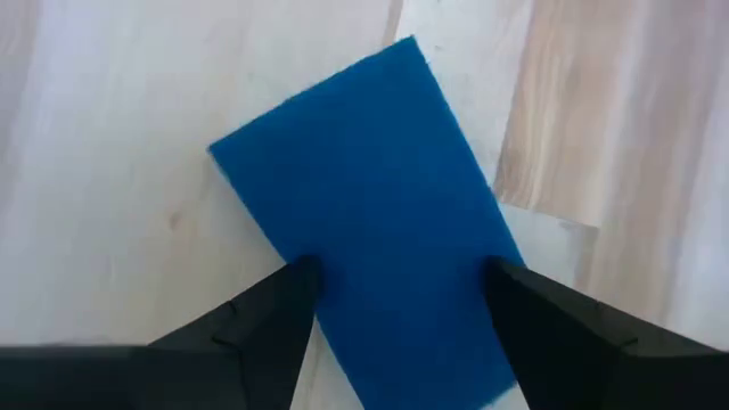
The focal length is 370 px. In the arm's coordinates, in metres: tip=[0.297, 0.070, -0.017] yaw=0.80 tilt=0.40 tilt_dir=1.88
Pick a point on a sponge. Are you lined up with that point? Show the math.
Sponge: pixel (376, 228)
Where the gripper would land: (400, 268)
Gap right in the image ≈ -0.010 m
Gap up in the image ≈ 0.013 m
Image right, in the arm's axes = (cos(yaw), sin(yaw)) = (cos(0.80), sin(0.80)) = (0.697, 0.717)
Image up, in the arm's axes = (-sin(yaw), cos(yaw)) = (-0.717, 0.697)
Move = gap right × image right + gap up × image up = -0.010 × (0.697, 0.717) + 0.013 × (-0.717, 0.697) = (-0.016, 0.002) m
Target = tip + move = (0.297, 0.070) + (-0.016, 0.002) = (0.281, 0.072) m
Length of the move = √((-0.016)² + 0.002²) = 0.016 m
Lined up (within 0.02 m)? 0.016 < 0.02, so yes
